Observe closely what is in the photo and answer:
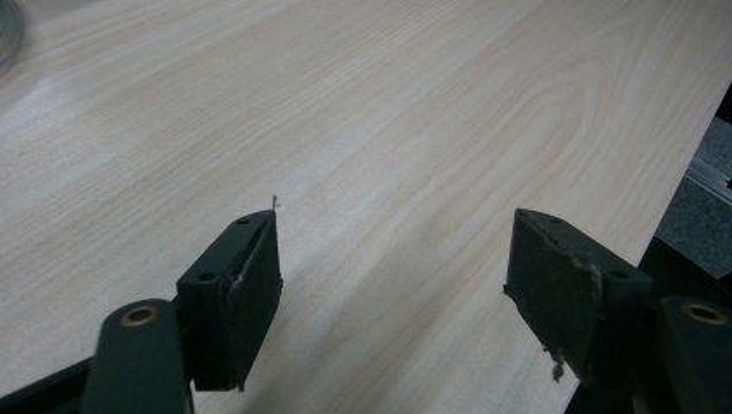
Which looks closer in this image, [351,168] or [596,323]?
[596,323]

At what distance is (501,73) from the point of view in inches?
7.19

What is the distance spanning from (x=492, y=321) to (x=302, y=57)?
13.2 cm

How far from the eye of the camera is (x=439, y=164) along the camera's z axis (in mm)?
150

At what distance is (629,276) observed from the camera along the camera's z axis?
0.063 meters

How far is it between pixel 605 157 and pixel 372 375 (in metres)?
0.140

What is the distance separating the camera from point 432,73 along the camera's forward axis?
0.174 meters

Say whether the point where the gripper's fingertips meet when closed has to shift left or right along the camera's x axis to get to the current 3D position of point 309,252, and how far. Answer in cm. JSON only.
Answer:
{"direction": "left", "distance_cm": 2.8}

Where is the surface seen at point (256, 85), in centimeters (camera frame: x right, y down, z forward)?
(-4.5, -5.0, 15.4)

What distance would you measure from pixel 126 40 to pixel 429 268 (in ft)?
0.499

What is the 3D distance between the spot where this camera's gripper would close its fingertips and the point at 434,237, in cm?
2.6

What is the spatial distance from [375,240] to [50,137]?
0.385 ft

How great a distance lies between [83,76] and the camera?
0.142m

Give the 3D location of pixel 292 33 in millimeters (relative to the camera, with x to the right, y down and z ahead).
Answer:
(-34, -80, 171)

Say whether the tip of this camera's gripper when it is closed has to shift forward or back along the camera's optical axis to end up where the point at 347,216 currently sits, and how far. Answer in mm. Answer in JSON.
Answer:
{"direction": "forward", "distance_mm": 20}

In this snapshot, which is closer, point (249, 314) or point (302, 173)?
point (249, 314)

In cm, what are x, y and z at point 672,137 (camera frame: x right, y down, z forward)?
(15.0, -3.4, 18.2)

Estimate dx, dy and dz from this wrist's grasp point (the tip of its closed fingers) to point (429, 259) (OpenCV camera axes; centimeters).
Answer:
(1.2, 1.1, 1.7)

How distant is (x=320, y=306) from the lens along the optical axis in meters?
0.117

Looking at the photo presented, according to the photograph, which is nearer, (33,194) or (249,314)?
(249,314)

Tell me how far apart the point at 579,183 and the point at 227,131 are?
14.5 centimetres

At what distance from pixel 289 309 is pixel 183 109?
0.087 meters

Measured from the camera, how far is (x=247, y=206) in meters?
0.128

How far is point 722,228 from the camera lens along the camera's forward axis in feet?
3.529

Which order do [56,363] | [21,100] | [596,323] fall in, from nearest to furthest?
[596,323] → [56,363] → [21,100]

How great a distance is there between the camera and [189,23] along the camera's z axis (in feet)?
0.536

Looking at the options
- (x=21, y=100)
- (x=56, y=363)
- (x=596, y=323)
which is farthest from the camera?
(x=21, y=100)
